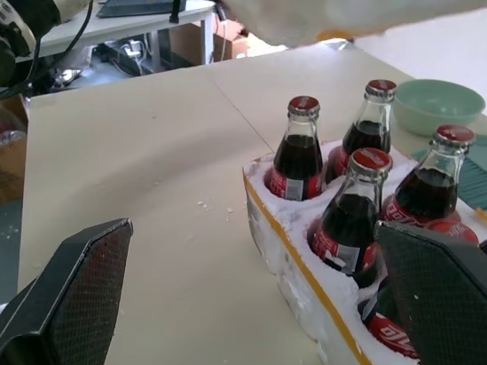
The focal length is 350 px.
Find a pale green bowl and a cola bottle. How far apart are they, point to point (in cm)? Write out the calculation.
Pale green bowl: pixel (459, 101), depth ≈ 57.8 cm
Cola bottle: pixel (294, 177), depth ≈ 33.8 cm
Gap in the image plane ≈ 36.9 cm
Depth gap = 57.8 - 33.8 = 24.0 cm
Total distance = √(gap in the image plane² + depth gap²) = √(36.9² + 24.0²) = 44.0 cm
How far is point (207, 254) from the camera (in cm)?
42.7
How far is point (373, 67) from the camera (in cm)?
77.6
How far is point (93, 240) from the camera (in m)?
0.08
